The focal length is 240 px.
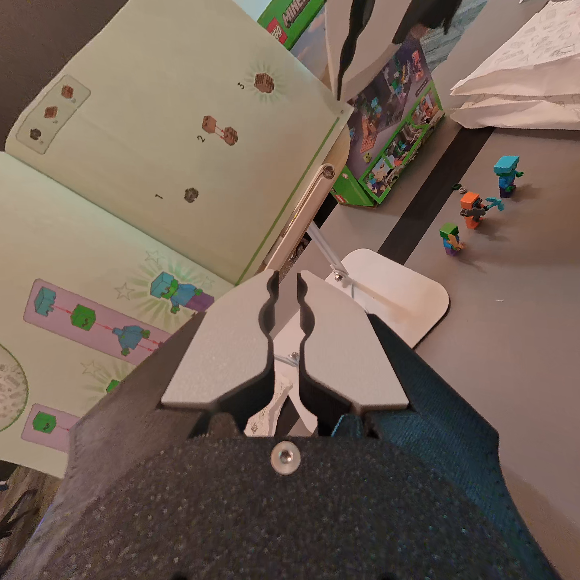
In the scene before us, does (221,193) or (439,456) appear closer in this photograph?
(439,456)

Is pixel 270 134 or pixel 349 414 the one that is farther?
pixel 270 134

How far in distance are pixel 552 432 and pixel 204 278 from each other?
27.8 centimetres

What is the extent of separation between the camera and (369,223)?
1.284 feet

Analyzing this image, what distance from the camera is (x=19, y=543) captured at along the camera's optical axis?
226.0cm

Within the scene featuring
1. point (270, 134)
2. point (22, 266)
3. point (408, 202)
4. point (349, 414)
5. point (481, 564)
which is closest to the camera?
point (481, 564)

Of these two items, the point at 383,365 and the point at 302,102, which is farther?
the point at 302,102

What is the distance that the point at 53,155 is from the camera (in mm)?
159

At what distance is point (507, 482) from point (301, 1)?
0.474m

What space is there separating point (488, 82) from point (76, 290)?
0.519 metres

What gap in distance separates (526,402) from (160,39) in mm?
390

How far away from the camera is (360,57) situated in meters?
0.175

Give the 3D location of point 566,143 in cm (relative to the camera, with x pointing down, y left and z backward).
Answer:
(-15.7, -29.5, -26.0)

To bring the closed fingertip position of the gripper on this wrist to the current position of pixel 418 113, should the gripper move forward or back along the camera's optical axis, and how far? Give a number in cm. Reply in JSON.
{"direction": "forward", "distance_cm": 22.5}

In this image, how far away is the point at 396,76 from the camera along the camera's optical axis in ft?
1.093

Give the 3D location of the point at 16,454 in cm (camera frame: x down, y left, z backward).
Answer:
(11.2, 18.7, -16.6)

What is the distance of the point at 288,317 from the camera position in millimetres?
407

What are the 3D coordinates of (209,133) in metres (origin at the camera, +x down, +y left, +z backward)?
(-0.120, 0.062, -0.187)

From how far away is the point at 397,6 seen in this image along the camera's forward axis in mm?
148

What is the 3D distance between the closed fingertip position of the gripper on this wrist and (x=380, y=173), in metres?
0.316

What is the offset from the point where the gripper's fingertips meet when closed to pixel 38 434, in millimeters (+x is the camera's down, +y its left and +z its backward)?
(108, 170, -22)

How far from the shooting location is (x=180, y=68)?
0.596 feet

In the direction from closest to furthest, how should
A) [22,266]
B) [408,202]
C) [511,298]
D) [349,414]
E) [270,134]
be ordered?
1. [349,414]
2. [22,266]
3. [270,134]
4. [511,298]
5. [408,202]

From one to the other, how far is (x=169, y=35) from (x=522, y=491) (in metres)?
0.417

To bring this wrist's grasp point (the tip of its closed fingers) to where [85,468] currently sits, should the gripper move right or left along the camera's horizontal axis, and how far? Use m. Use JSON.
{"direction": "left", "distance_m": 0.041}

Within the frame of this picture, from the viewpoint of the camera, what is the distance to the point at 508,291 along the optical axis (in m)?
0.231

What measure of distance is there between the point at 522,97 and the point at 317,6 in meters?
0.271
